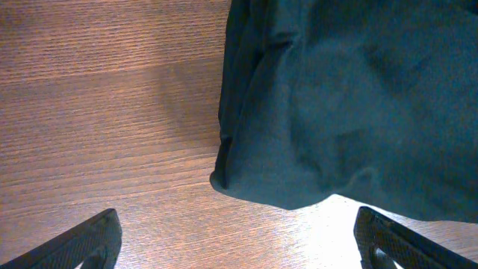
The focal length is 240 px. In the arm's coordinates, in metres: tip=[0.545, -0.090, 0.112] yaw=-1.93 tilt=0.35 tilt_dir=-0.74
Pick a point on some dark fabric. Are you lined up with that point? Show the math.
Dark fabric: pixel (314, 48)
Going straight down, the gripper lands at: (221, 156)
Gap right in the image ≈ 0.070 m
Gap up in the image ≈ 0.088 m
Image right, in the arm's axes = (cos(yaw), sin(yaw)) = (cos(-1.93), sin(-1.93)) = (-0.352, -0.936)
Image up, in the arm's axes = (-sin(yaw), cos(yaw)) = (0.936, -0.352)
Move = gap right × image right + gap up × image up = 0.070 × (-0.352, -0.936) + 0.088 × (0.936, -0.352) = (0.058, -0.096) m
Target = tip + move = (0.545, -0.090) + (0.058, -0.096) = (0.603, -0.186) m
Distance to move = √(0.058² + (-0.096)²) = 0.112 m
Lined up (within 0.02 m)? 0.112 ≥ 0.02, so no
